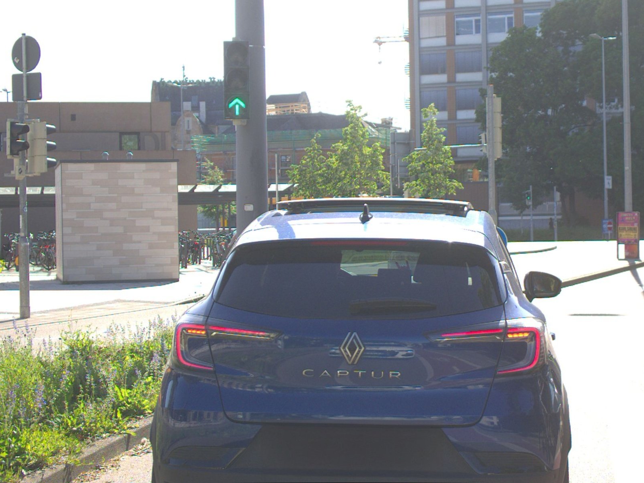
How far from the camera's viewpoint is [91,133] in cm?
6964

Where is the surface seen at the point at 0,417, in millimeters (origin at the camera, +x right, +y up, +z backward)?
(-1849, -1006, -7967)

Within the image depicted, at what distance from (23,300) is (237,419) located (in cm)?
2077

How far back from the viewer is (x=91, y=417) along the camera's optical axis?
898 cm

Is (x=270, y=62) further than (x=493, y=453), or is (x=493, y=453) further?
(x=270, y=62)

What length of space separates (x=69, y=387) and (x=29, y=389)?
0.33 metres

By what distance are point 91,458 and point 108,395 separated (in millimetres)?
2028

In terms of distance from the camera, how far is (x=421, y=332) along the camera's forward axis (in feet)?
17.8

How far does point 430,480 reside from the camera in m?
5.33

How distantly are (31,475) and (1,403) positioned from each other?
4.78ft

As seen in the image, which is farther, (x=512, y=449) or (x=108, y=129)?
(x=108, y=129)

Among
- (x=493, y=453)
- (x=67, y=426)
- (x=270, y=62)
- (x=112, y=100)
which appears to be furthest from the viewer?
(x=112, y=100)

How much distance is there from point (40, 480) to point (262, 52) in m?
7.67

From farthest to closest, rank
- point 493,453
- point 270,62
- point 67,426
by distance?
point 270,62 > point 67,426 > point 493,453

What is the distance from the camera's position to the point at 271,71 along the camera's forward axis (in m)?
14.4

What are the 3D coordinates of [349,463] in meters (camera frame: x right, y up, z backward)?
(0.11, -0.85, -5.36)

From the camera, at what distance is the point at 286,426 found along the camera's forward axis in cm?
539

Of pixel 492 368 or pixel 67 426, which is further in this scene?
pixel 67 426

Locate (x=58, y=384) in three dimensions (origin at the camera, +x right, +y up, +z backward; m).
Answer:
(-1.78, -0.96, -9.37)

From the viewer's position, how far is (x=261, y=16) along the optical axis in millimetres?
14337

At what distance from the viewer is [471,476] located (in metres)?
5.34

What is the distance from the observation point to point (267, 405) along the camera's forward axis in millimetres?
5441

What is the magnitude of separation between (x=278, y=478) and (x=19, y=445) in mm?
2700
